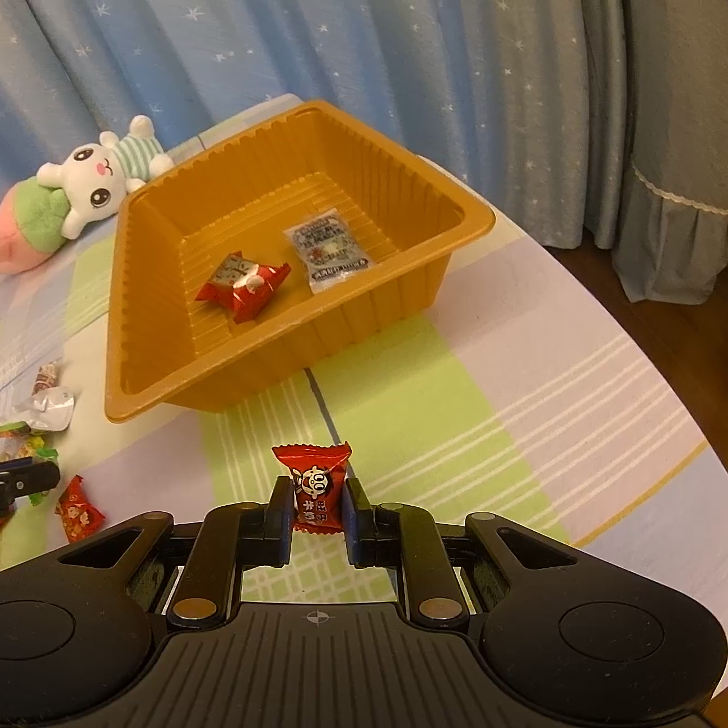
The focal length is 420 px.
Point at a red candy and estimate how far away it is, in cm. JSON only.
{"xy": [80, 517], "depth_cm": 22.6}
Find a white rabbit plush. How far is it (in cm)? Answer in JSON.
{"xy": [95, 178], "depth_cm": 46.6}
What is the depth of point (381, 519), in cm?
9.8
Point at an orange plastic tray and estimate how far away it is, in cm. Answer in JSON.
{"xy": [310, 160], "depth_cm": 36.0}
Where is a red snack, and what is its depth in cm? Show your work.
Position in the image: (316, 469)
Endpoints: (311, 445), (315, 533)
Apparent size = √((315 - 311)² + (533 - 445)²) = 88 px
Physical size ≈ 3.0 cm
Distance from the camera = focal length · physical size / apparent size = 420 · 3.0 / 88 = 14.3 cm
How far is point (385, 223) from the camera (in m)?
0.28
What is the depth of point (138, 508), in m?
0.23
